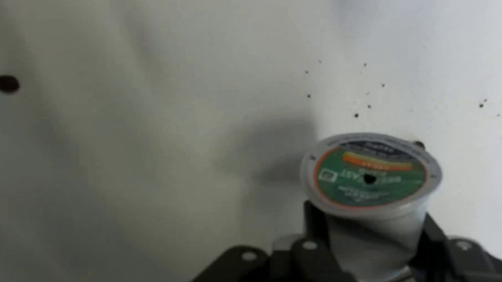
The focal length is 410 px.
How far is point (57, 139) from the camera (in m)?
0.190
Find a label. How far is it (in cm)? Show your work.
Location: (369, 174)
Opposite edges: (314, 173), (426, 173)
Apparent span = 426 − 314 = 112 px
Actual span ≈ 4.0 cm
Distance from the camera = focal length × actual span ÷ apparent span = 410 × 4.0 ÷ 112 = 14.6 cm
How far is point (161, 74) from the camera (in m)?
0.182
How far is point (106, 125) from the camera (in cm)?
18.9
